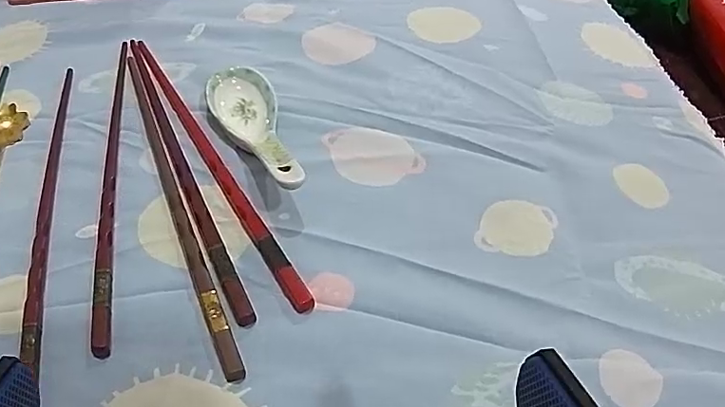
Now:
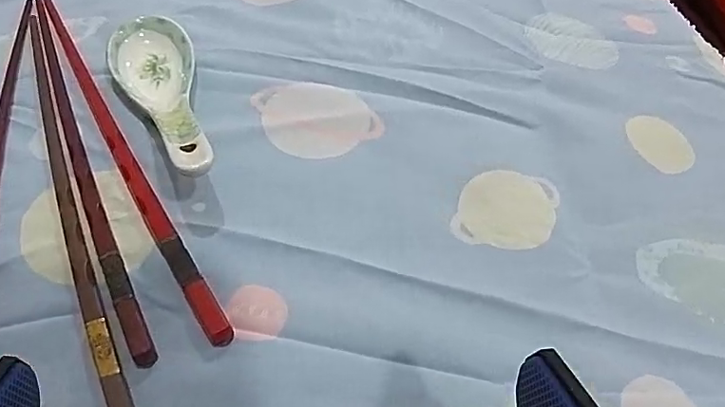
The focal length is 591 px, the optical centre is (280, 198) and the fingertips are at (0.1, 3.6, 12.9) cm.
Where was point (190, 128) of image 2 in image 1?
[283, 155]
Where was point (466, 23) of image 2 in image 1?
[491, 87]
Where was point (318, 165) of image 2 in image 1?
[375, 190]
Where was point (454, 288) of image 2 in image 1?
[477, 281]
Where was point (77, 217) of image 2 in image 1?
[187, 218]
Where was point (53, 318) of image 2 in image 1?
[170, 291]
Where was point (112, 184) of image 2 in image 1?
[214, 196]
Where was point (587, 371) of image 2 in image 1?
[574, 346]
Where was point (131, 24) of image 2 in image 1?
[225, 72]
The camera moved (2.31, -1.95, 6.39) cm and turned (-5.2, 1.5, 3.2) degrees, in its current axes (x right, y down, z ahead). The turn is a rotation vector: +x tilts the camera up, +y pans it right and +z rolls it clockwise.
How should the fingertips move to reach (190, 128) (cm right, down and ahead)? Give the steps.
In image 1: (283, 155)
Lens distortion: small
Corrected for the turn = (283, 155) rotated by (5.2, -1.5, -3.2) degrees = (264, 101)
Disparity in x = 264 - 190 = 74 px
Pixels from centre = 264 - 280 = -16 px
Depth = (focal length * move right - pixels from centre * move ahead) / disparity = (591 * 2.31 - (-16) * 6.39) / 74 = (1365.21 - (-102.24)) / 74 = 1467.45 / 74 = 19.8 cm
Right of the camera = (x - centre x) * depth / focal length = (190 - 280) * 19.8 / 591 = -3.0 cm
Down from the camera = (y - centre y) * depth / focal length = (128 - 198) * 19.8 / 591 = -2.3 cm
Offset = (right, down, depth) - fingertips = (-3.0, -2.3, 19.8) - (0.1, 3.6, 12.9) = (-3.1, -5.9, 6.9) cm
If I closed now, would that point be between the fingertips? no
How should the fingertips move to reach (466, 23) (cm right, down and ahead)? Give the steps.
In image 1: (491, 87)
Lens distortion: too large to triangulate
Depth by eye: about 26.6 cm
Right of the camera: about 8.9 cm
Down from the camera: about -8.5 cm
Offset = (right, down, depth) - fingertips = (8.9, -8.5, 26.6) - (0.1, 3.6, 12.9) = (8.8, -12.1, 13.7) cm
If I closed now, would that point be between the fingertips? no
